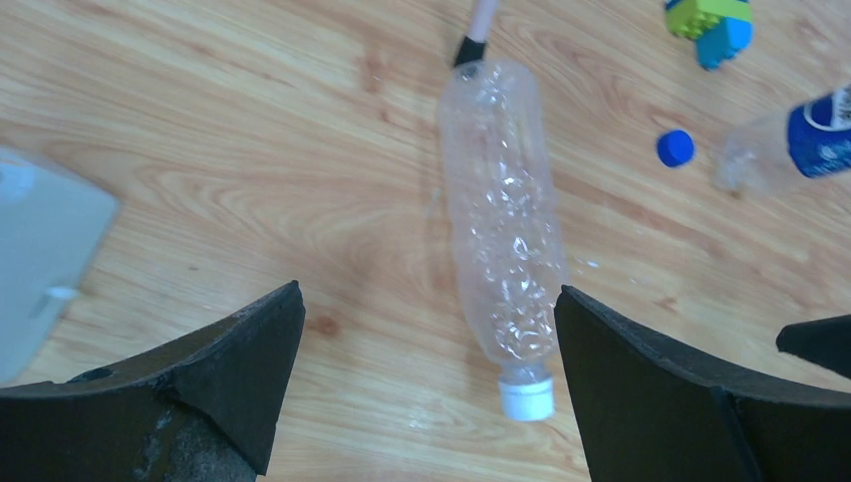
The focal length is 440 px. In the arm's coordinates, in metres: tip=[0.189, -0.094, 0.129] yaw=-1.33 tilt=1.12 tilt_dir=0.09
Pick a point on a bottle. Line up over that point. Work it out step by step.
Bottle: at (501, 191)
Spot straight below the gripper: (365, 313)
Gap right in the picture ≈ 0.073 m
Gap up in the picture ≈ 0.074 m
Picture right, in the arm's axes = (cos(yaw), sin(yaw)) = (cos(-1.33), sin(-1.33)) = (0.238, -0.971)
Picture up, in the arm's axes = (-sin(yaw), cos(yaw)) = (0.971, 0.238)
Move = gap right * picture right + gap up * picture up = 0.073 * (0.238, -0.971) + 0.074 * (0.971, 0.238) = (0.089, -0.053) m
New position = tip + move = (0.189, -0.094) + (0.089, -0.053) = (0.278, -0.147) m
Length of the move = sqrt(0.089^2 + (-0.053)^2) = 0.104 m
Lined up before moving (within 0.02 m)? 0.104 >= 0.02, so no
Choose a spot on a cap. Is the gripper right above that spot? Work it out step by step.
Cap: at (527, 399)
Spot straight below the gripper: (365, 313)
Gap right in the picture ≈ 0.084 m
Gap up in the picture ≈ -0.047 m
Picture right, in the arm's axes = (cos(yaw), sin(yaw)) = (cos(-1.33), sin(-1.33)) = (0.238, -0.971)
Picture up, in the arm's axes = (-sin(yaw), cos(yaw)) = (0.971, 0.238)
Move = gap right * picture right + gap up * picture up = 0.084 * (0.238, -0.971) + (-0.047) * (0.971, 0.238) = (-0.026, -0.093) m
New position = tip + move = (0.189, -0.094) + (-0.026, -0.093) = (0.163, -0.187) m
Length of the move = sqrt((-0.026)^2 + (-0.093)^2) = 0.097 m
Lined up (within 0.02 m)? 0.097 >= 0.02, so no
